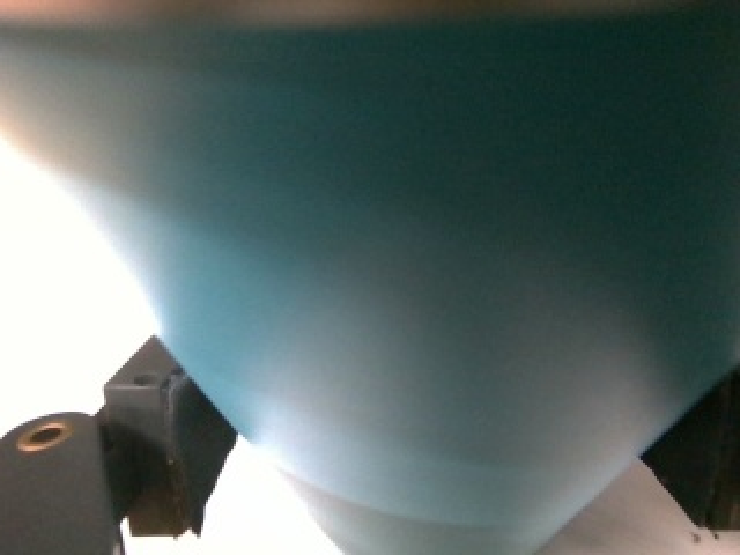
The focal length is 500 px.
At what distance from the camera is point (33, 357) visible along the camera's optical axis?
0.16 meters

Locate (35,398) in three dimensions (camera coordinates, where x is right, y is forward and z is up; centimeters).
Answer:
(-10.1, 15.2, -3.7)

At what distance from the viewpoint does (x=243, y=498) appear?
0.13m

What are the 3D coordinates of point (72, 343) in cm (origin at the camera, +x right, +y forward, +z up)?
(-9.9, 16.7, -2.2)

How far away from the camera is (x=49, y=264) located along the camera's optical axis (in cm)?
19.3

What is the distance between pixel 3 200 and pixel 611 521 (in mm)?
262

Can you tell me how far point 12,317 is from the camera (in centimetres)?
17.5

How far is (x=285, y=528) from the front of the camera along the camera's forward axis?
0.409ft

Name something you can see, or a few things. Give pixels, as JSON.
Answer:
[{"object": "blurred bowl", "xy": [445, 257]}]

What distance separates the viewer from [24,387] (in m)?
0.16

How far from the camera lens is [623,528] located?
0.400 feet

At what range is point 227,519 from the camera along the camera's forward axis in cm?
12.7
